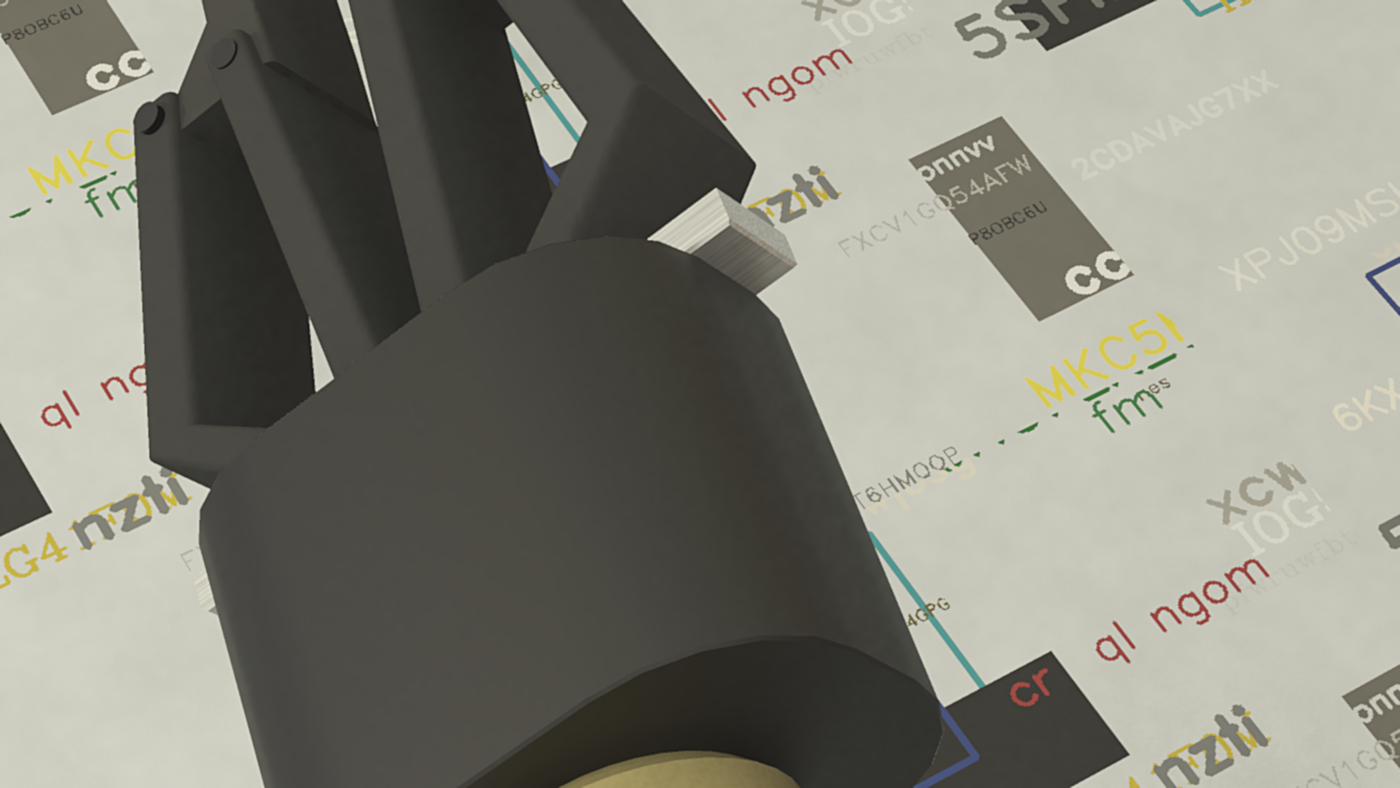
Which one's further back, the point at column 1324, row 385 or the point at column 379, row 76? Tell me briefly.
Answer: The point at column 1324, row 385 sits farther back.
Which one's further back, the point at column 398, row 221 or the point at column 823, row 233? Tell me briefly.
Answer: The point at column 823, row 233 sits farther back.
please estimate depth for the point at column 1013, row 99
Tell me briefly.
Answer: That's 1.58m.
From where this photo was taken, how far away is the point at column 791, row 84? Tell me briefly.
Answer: Looks like 1.59m.
